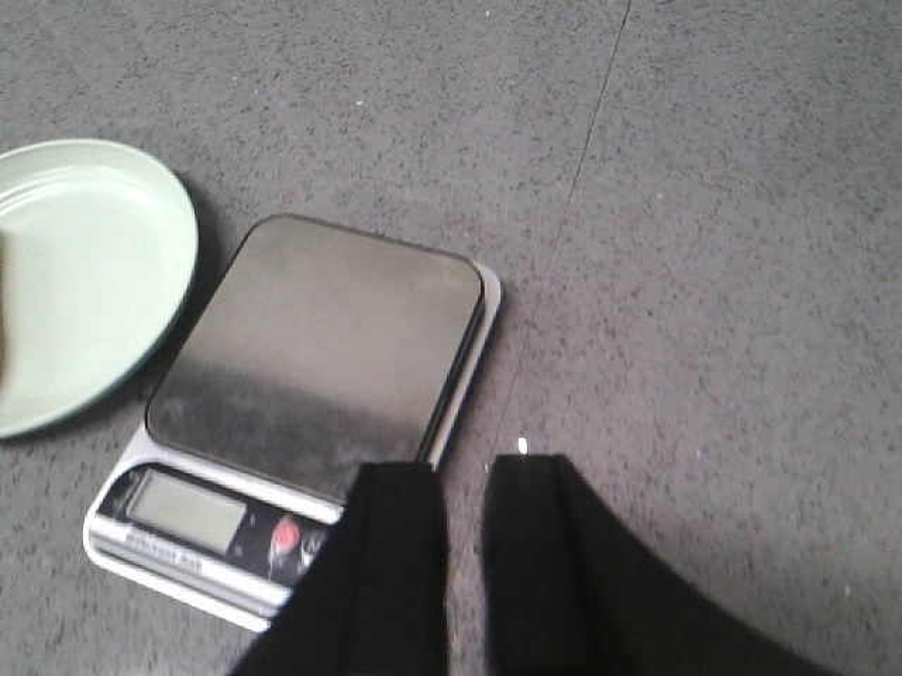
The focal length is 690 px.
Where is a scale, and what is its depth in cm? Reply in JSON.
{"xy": [327, 359], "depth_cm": 34.1}
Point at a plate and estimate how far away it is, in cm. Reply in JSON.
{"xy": [99, 226], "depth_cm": 43.0}
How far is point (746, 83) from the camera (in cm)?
45.4
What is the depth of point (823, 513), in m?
0.33
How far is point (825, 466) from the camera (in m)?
0.34
